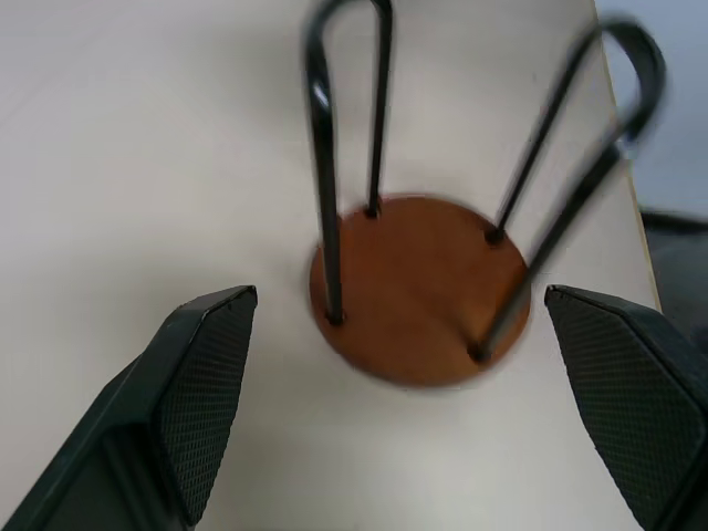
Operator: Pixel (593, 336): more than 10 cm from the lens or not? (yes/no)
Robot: no
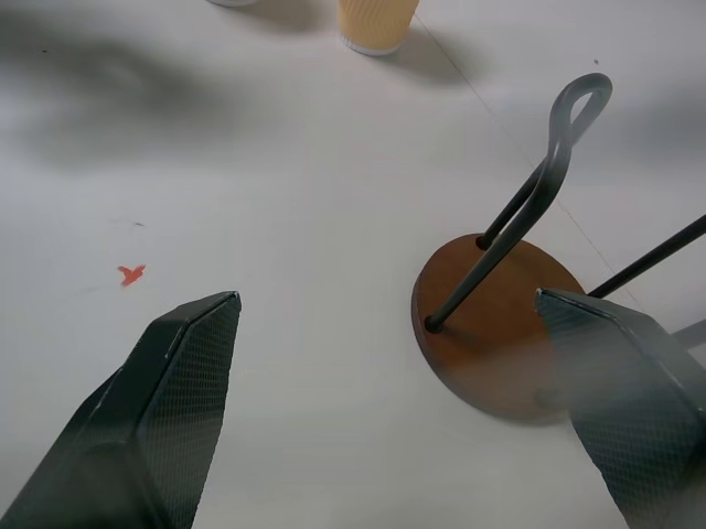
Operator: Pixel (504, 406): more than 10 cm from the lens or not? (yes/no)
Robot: yes
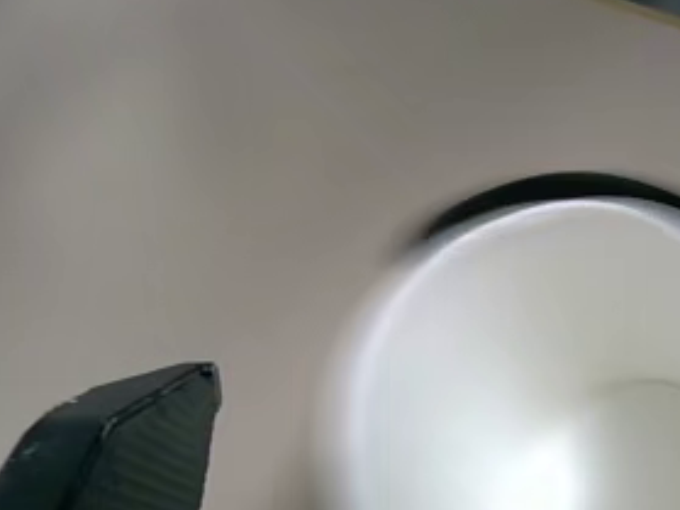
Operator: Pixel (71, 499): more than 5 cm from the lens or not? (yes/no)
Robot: yes
